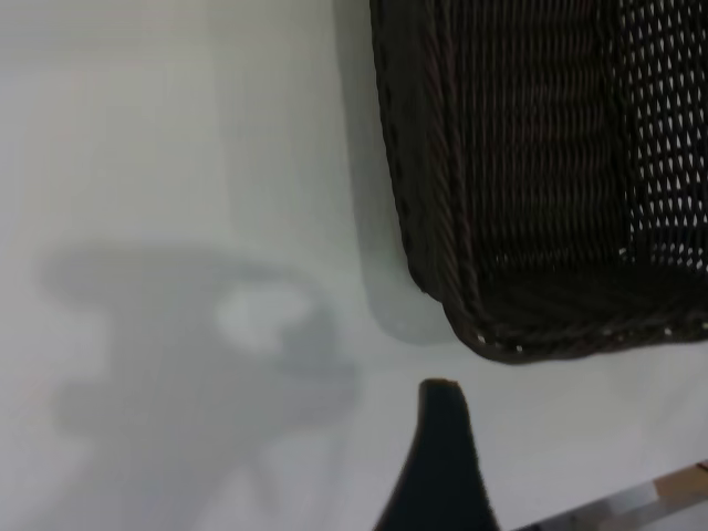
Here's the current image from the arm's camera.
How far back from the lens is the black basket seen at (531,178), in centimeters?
39.0 centimeters
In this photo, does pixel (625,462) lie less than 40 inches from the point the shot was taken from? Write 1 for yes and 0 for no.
1
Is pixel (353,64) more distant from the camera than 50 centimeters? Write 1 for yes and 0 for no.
0
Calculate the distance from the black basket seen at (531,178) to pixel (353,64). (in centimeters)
12.1 centimeters
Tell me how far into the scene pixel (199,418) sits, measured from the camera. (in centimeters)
36.2 centimeters
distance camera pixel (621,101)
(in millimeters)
396 millimeters
